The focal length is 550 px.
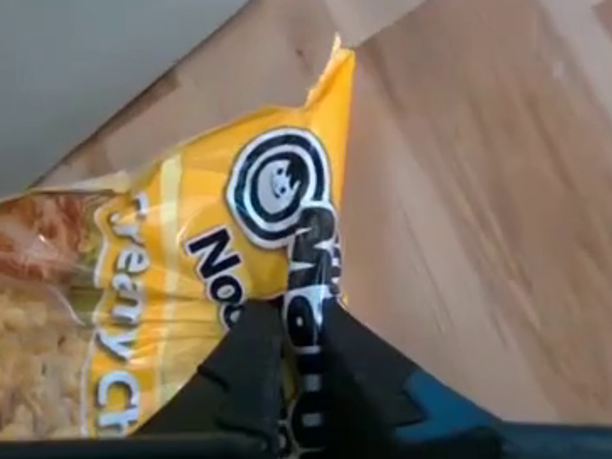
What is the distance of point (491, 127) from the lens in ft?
0.377

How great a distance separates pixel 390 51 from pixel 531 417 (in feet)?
0.264

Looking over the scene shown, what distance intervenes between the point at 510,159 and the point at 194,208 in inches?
2.52

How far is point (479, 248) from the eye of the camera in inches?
4.51

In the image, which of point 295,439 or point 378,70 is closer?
point 295,439

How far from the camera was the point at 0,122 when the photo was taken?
0.403 ft

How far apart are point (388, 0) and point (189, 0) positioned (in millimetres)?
44

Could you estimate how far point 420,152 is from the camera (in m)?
0.119

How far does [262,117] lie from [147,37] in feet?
0.130

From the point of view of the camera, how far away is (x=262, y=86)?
0.429ft

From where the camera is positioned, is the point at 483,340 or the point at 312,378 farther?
the point at 483,340

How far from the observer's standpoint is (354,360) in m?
0.078

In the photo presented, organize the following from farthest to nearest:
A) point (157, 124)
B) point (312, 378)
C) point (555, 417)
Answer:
point (157, 124) > point (555, 417) > point (312, 378)

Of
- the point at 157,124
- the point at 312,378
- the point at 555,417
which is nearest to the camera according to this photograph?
the point at 312,378

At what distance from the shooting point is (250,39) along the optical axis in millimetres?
132

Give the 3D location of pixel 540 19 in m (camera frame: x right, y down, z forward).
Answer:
(0.046, -0.042, 0.114)

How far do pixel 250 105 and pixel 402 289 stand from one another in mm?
56

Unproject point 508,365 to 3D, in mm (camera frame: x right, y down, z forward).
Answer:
(39, 27, 112)

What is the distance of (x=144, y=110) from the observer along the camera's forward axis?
0.141 meters

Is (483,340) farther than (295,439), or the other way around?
(483,340)

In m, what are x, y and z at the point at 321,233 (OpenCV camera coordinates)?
(0.002, 0.001, 0.100)

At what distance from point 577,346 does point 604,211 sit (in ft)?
0.085

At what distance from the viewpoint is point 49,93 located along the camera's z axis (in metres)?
0.123
